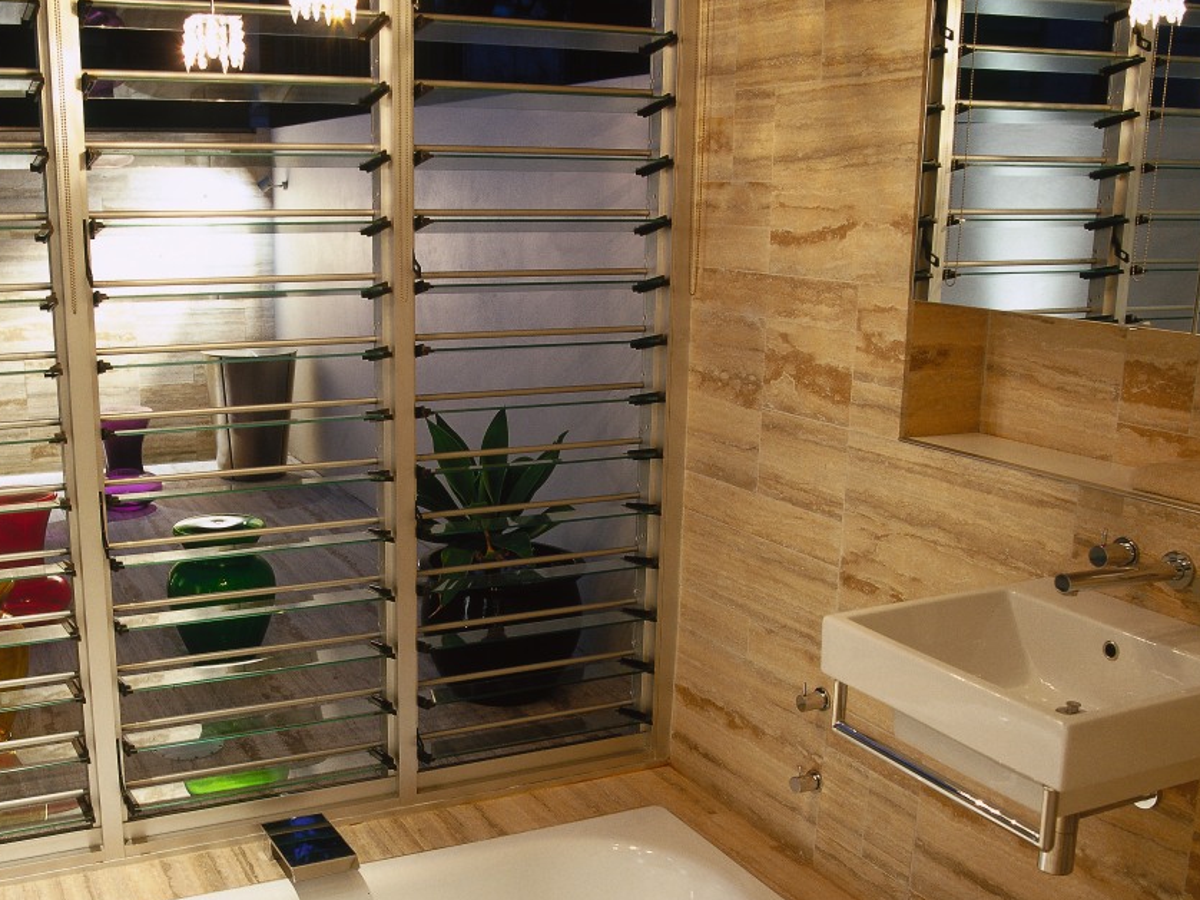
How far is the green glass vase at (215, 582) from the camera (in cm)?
328.9
